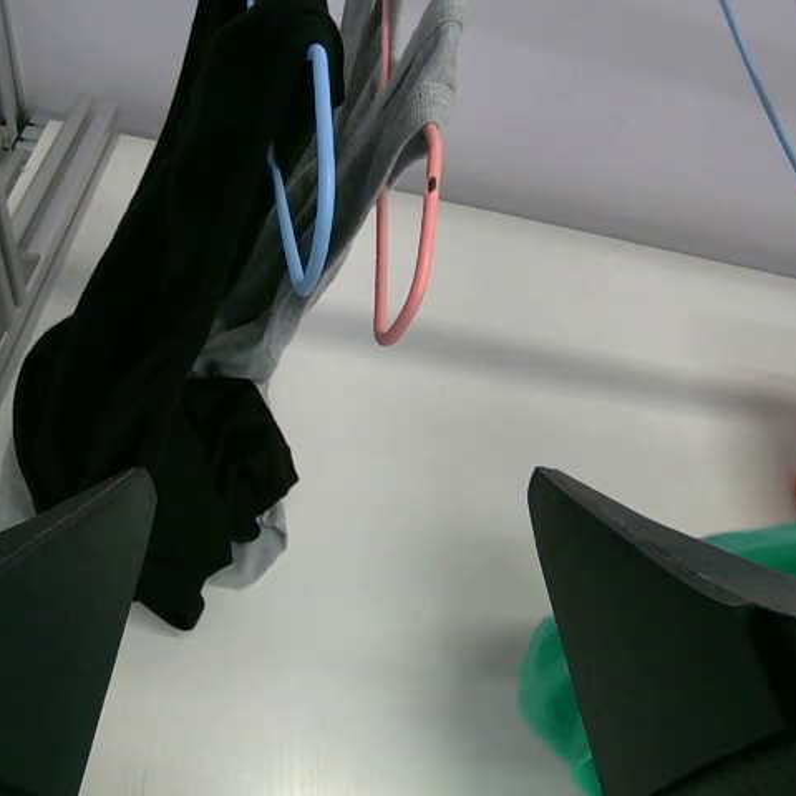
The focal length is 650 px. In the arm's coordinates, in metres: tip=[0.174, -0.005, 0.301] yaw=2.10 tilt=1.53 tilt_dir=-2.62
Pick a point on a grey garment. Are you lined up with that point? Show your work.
Grey garment: pixel (378, 123)
Going straight down, the gripper lands at: (243, 736)
Error right in the picture ≈ 0.009 m
Error up in the picture ≈ 0.129 m
Picture right, in the arm's axes = (cos(yaw), sin(yaw)) = (cos(2.10), sin(2.10)) = (-0.505, 0.863)
Picture up, in the arm's axes = (-sin(yaw), cos(yaw)) = (-0.863, -0.505)
Move = error right * picture right + error up * picture up = 0.009 * (-0.505, 0.863) + 0.129 * (-0.863, -0.505) = (-0.116, -0.057) m
New position = tip + move = (0.174, -0.005) + (-0.116, -0.057) = (0.058, -0.062) m
Distance to move = sqrt((-0.116)^2 + (-0.057)^2) = 0.129 m
Lined up (within 0.02 m)? 0.129 >= 0.02, so no
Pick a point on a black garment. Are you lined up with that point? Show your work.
Black garment: pixel (108, 402)
Going straight down, the gripper lands at: (243, 736)
Error right in the picture ≈ -0.088 m
Error up in the picture ≈ 0.119 m
Picture right, in the arm's axes = (cos(yaw), sin(yaw)) = (cos(2.10), sin(2.10)) = (-0.505, 0.863)
Picture up, in the arm's axes = (-sin(yaw), cos(yaw)) = (-0.863, -0.505)
Move = error right * picture right + error up * picture up = -0.088 * (-0.505, 0.863) + 0.119 * (-0.863, -0.505) = (-0.058, -0.136) m
New position = tip + move = (0.174, -0.005) + (-0.058, -0.136) = (0.116, -0.141) m
Distance to move = sqrt((-0.058)^2 + (-0.136)^2) = 0.148 m
Lined up (within 0.02 m)? 0.148 >= 0.02, so no
